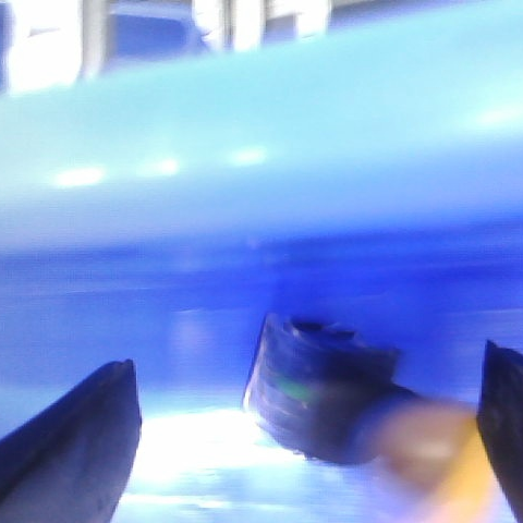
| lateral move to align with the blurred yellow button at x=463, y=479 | Right: 4 cm |
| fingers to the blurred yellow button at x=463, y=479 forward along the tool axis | 2 cm |
